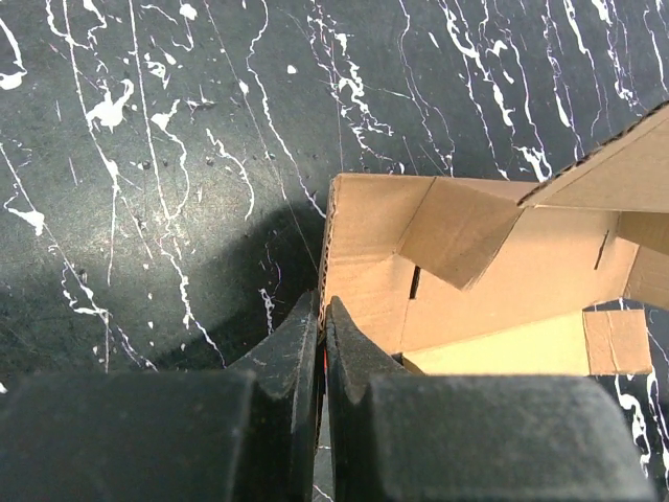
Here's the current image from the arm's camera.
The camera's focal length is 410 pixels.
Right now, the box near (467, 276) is 5.4 cm from the gripper tips.
